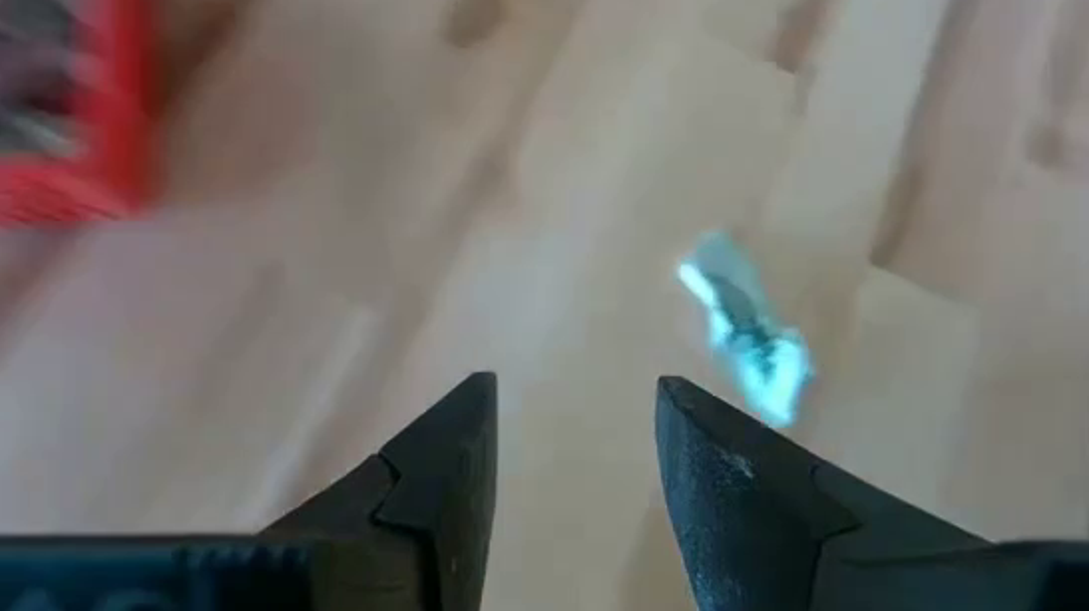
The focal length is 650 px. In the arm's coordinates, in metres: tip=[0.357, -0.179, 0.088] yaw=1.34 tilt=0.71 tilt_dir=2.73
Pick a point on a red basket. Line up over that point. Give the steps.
Red basket: at (6, 186)
Going straight down, the gripper lands at: (518, 461)
Gap right in the image ≈ -0.137 m
Gap up in the image ≈ 0.064 m
Image right, in the arm's axes = (cos(yaw), sin(yaw)) = (cos(1.34), sin(1.34)) = (0.229, 0.973)
Image up, in the arm's axes = (-sin(yaw), cos(yaw)) = (-0.973, 0.229)
Move = gap right × image right + gap up × image up = -0.137 × (0.229, 0.973) + 0.064 × (-0.973, 0.229) = (-0.094, -0.119) m
Goal = tip + move = (0.357, -0.179) + (-0.094, -0.119) = (0.263, -0.298) m
Length of the move = √((-0.094)² + (-0.119)²) = 0.152 m
Lined up already (within 0.02 m)? 0.152 ≥ 0.02, so no
